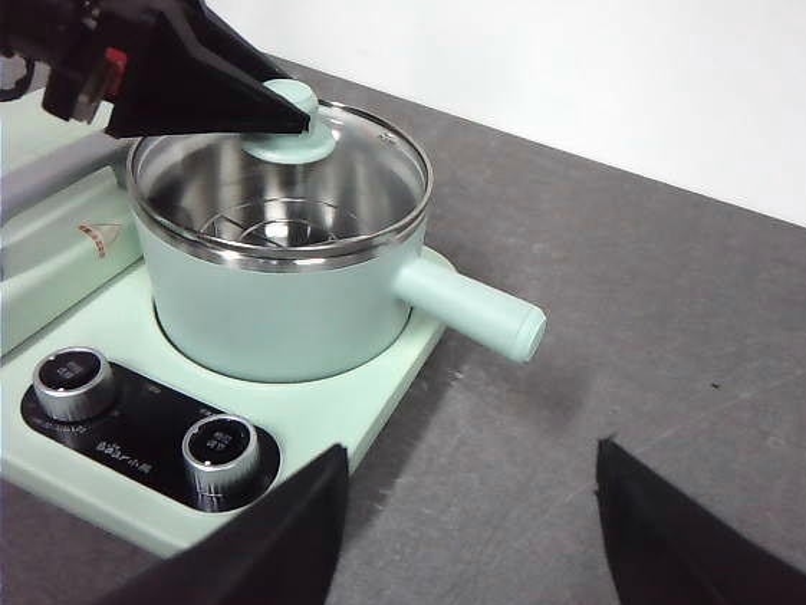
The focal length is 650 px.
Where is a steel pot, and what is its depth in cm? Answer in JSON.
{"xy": [289, 268], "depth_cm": 30.3}
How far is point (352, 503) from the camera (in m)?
0.369
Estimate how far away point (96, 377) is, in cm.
31.4
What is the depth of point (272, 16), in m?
0.778
